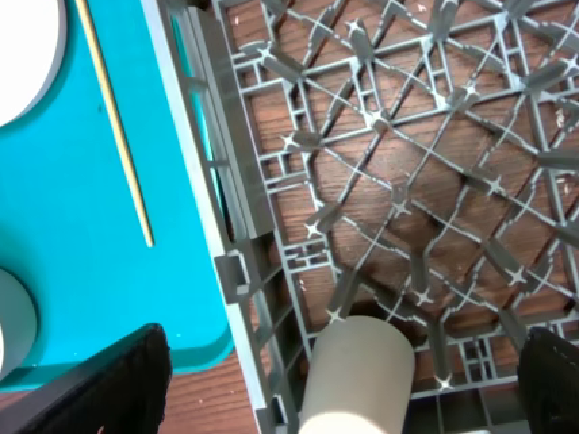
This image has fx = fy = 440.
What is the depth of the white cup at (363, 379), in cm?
29.0
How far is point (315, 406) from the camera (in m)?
0.254
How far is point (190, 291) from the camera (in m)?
0.366
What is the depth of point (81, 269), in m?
0.379
